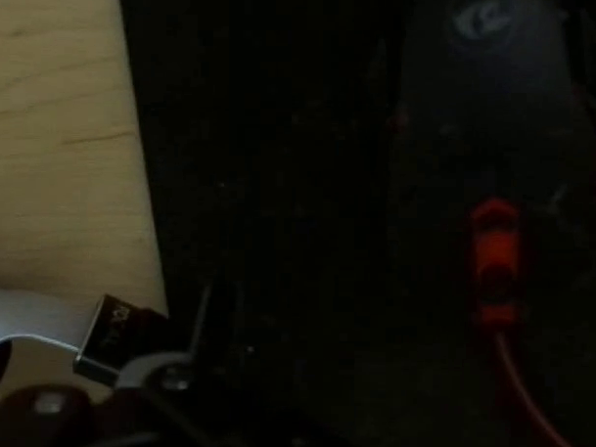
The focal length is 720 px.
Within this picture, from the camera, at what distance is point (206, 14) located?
213 millimetres

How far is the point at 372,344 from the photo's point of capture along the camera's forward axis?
0.261m

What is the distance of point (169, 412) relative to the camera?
0.351ft

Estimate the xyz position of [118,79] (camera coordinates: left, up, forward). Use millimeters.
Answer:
(57, 46, 230)

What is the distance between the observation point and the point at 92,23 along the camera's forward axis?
8.77 inches

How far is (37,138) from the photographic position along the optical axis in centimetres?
24.7

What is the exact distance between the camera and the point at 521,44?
168 mm

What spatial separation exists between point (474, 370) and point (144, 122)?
5.67 inches

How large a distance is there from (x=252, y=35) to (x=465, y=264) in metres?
0.091

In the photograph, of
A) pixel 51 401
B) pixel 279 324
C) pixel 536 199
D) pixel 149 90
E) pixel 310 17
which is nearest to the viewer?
pixel 51 401

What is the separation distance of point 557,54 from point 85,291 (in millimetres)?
189

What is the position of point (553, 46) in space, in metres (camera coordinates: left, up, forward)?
(-0.061, 0.042, 0.170)

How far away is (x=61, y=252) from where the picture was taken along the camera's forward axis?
269 mm

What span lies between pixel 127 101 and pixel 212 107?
0.095ft

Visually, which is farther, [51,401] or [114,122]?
[114,122]

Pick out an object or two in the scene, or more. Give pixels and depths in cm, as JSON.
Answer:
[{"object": "mouse", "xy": [483, 89], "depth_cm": 17.2}]

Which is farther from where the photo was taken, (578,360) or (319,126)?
(578,360)

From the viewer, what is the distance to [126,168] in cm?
24.6
